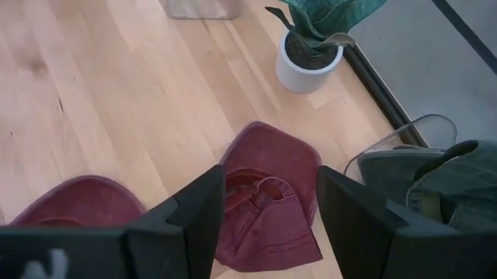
Own-frame vertical gripper shift toward the small potted plant	up
forward reach from the jaw tips to the small potted plant	291 millimetres
hand move to the maroon cloth @ (88,201)	251 millimetres to the left / 165 millimetres down / 222 millimetres forward
TCP lateral offset to the small potted plant	71 millimetres to the right
